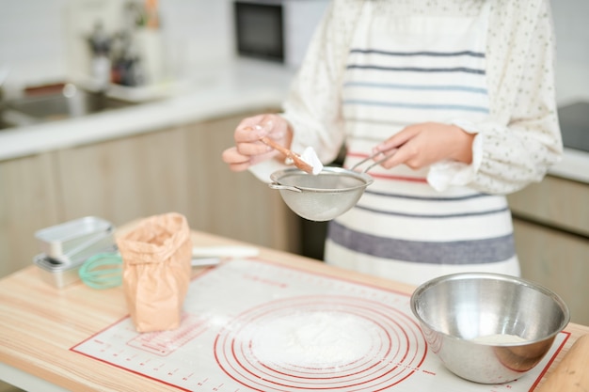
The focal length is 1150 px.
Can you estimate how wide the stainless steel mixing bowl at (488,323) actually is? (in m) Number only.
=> 0.23
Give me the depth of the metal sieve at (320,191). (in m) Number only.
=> 1.81
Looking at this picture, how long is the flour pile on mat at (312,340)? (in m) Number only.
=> 0.19
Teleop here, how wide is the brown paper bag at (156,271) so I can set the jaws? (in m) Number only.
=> 0.11
